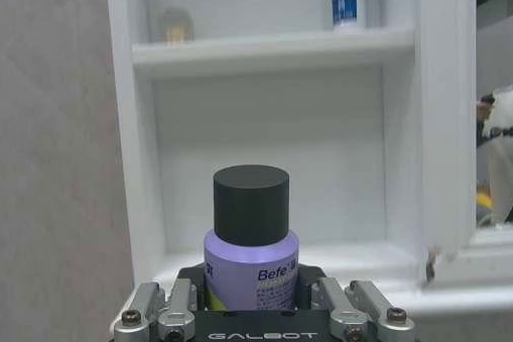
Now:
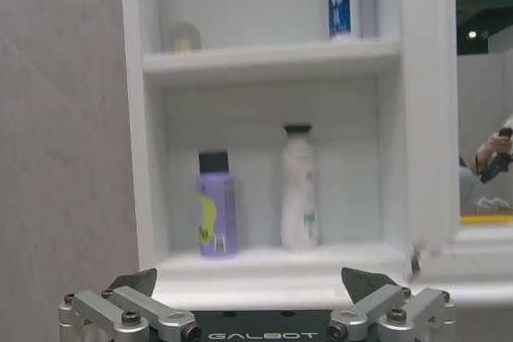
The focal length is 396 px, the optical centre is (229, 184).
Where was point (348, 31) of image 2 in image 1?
[353, 19]
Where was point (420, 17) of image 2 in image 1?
[438, 5]
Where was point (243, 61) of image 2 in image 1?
[244, 51]
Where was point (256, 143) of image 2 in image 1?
[253, 140]
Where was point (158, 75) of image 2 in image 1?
[149, 66]
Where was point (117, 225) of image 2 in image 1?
[104, 230]
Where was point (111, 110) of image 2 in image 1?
[93, 104]
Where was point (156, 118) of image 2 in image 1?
[146, 115]
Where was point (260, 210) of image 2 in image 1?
hidden
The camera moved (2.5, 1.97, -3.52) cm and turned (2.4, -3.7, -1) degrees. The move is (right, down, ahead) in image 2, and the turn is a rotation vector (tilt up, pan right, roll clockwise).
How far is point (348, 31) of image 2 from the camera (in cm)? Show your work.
Match in image 1: (353, 19)
Lens distortion: small
Without the rotation = (353, 19) rotated by (-2.4, 3.7, 1) degrees = (382, 37)
Shift in x = 382 − 348 = 34 px
Pixels from centre = 382 − 229 = 153 px
Depth = (focal length × move right − pixels from centre × move ahead) / shift = (396 × 2.5 − 153 × (-3.52)) / 34 = (990 − (-538.56)) / 34 = 1528.56 / 34 = 45.0 cm
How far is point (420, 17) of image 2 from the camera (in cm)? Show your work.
Match in image 1: (438, 5)
Lens distortion: small
Without the rotation = (438, 5) rotated by (-2.4, 3.7, 1) degrees = (471, 22)
Shift in x = 471 − 420 = 51 px
Pixels from centre = 471 − 229 = 242 px
Depth = (focal length × move right − pixels from centre × move ahead) / shift = (396 × 2.5 − 242 × (-3.52)) / 51 = (990 − (-851.84)) / 51 = 1841.84 / 51 = 36.1 cm
